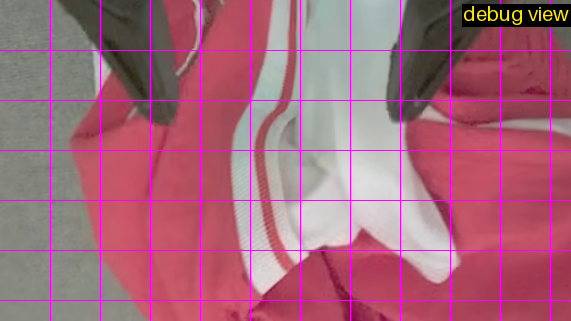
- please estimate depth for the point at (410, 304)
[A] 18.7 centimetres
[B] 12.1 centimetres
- A
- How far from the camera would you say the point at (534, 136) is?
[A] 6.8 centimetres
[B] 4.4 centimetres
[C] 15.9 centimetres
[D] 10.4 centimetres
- C
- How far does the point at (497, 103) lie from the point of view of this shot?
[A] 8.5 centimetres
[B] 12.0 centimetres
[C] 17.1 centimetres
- C
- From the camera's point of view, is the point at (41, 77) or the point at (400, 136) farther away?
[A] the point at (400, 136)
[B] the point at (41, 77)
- B
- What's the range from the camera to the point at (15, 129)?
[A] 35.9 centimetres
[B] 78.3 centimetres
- A
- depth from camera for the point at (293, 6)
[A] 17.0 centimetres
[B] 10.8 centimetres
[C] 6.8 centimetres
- A
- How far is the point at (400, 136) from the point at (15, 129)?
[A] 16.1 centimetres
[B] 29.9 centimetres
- B
